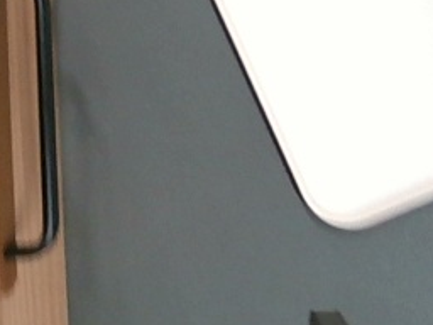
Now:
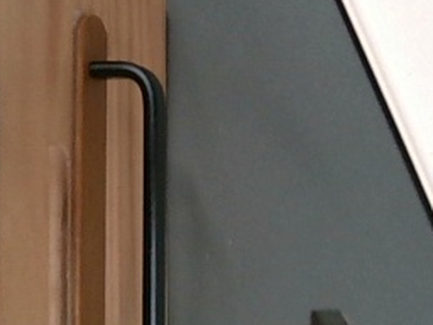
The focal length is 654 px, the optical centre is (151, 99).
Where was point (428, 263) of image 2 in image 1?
[254, 131]
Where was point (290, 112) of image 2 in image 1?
[150, 25]
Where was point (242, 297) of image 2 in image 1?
[120, 170]
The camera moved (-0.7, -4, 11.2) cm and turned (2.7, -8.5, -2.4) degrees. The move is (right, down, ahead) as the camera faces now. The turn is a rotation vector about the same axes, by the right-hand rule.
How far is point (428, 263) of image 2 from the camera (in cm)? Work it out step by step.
Same point in image 1: (254, 131)
Lens distortion: small
Corrected for the turn = (254, 131) rotated by (-2.7, 8.5, 2.4) degrees = (355, 170)
Disparity in y = 170 - 263 = -93 px
Pixels from centre = 170 - 99 = 71 px
Depth = (focal length * move down - pixels from centre * move ahead) / disparity = (654 * (-4) - 71 * 11.2) / (-93) = (-2616 - 795.2) / (-93) = -3411.2 / (-93) = 36.7 cm
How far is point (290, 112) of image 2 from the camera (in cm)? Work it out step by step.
Same point in image 1: (150, 25)
Lens distortion: small
Corrected for the turn = (150, 25) rotated by (-2.7, 8.5, 2.4) degrees = (250, 58)
Disparity in y = 58 - 112 = -54 px
Pixels from centre = 58 - 99 = -41 px
Depth = (focal length * move down - pixels from centre * move ahead) / disparity = (654 * (-4) - (-41) * 11.2) / (-54) = (-2616 - (-459.2)) / (-54) = -2156.8 / (-54) = 39.9 cm
